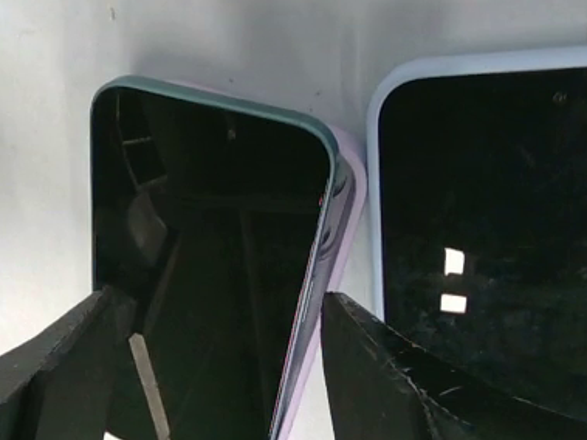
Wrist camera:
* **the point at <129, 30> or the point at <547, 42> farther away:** the point at <129, 30>
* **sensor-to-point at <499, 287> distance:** 170 millimeters
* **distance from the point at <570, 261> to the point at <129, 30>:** 141 millimeters
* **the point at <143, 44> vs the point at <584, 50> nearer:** the point at <584, 50>
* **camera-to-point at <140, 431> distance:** 230 millimeters
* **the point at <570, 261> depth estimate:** 161 millimeters
